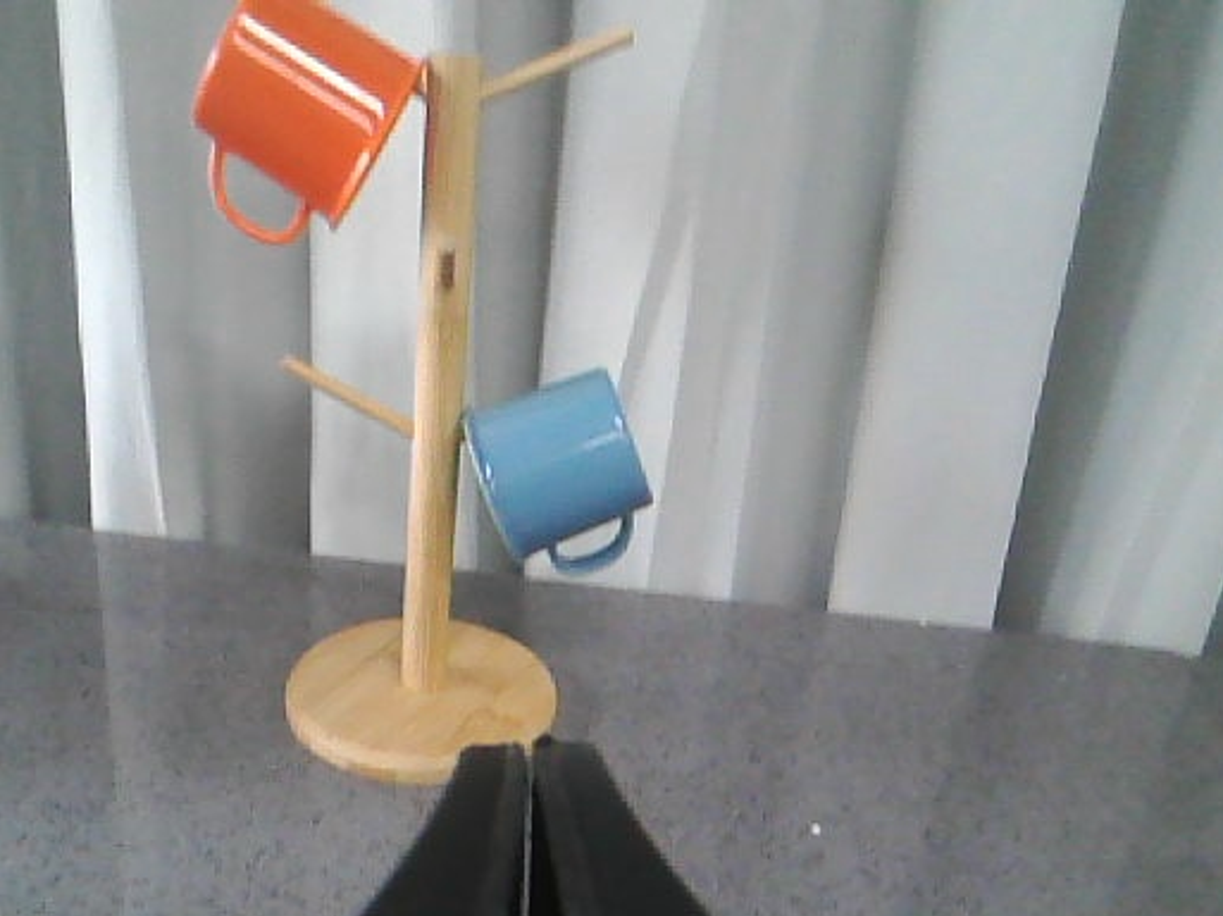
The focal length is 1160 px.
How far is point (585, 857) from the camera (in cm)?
9.0
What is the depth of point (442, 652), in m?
0.56
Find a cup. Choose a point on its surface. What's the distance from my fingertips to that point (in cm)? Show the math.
Where the fingertips would meet: at (547, 864), depth ≈ 11.7 cm
Cup: at (301, 89), depth ≈ 43.2 cm
Ahead = object depth - fingertip depth = 43.2 - 11.7 = 31.5 cm
Right of the fingertips ≈ -8.9 cm
Down from the fingertips ≈ -20.0 cm
Straight-line distance = √(ahead² + right² + down²) = √(31.5² + (-8.9)² + (-20.0)²) = 38.4 cm
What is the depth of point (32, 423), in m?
0.72
